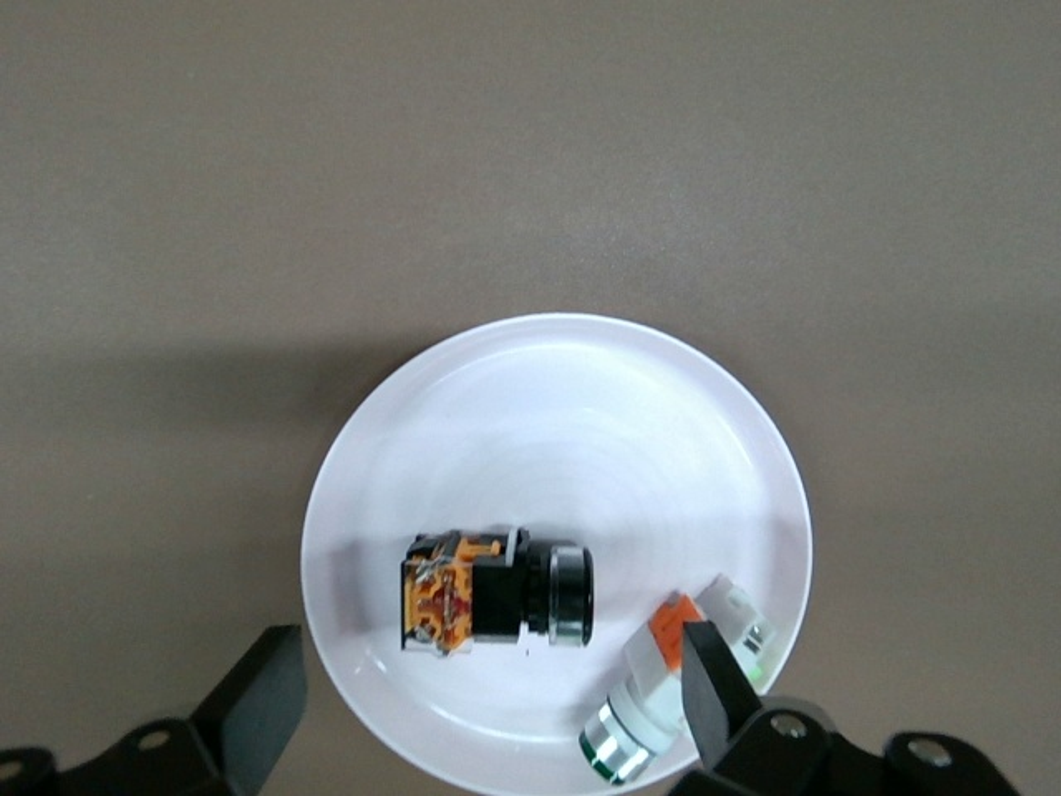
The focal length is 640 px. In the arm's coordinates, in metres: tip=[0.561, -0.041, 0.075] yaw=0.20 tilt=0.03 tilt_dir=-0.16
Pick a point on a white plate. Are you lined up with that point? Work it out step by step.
White plate: at (584, 430)
Going straight down, the gripper lands at: (495, 553)
Error right in the picture ≈ 0.033 m
Error up in the picture ≈ 0.038 m
Picture right, in the arm's axes = (cos(yaw), sin(yaw)) = (cos(0.20), sin(0.20)) = (0.980, 0.199)
Picture up, in the arm's axes = (-sin(yaw), cos(yaw)) = (-0.199, 0.980)
Move = error right * picture right + error up * picture up = 0.033 * (0.980, 0.199) + 0.038 * (-0.199, 0.980) = (0.025, 0.044) m
Target = tip + move = (0.561, -0.041) + (0.025, 0.044) = (0.586, 0.003) m
Distance to move = sqrt(0.025^2 + 0.044^2) = 0.051 m
Lined up (within 0.02 m)? 0.051 >= 0.02, so no
